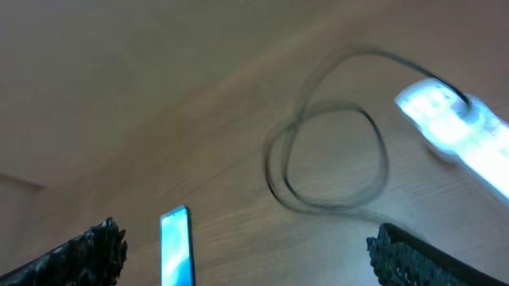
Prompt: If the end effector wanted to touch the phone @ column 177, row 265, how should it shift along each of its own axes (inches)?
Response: Left 5.5 inches / down 13.2 inches / forward 10.4 inches

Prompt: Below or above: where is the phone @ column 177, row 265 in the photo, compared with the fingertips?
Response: Below

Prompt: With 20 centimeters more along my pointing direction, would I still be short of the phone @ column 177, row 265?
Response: Yes

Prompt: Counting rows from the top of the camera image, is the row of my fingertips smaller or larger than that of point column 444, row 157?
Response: Larger

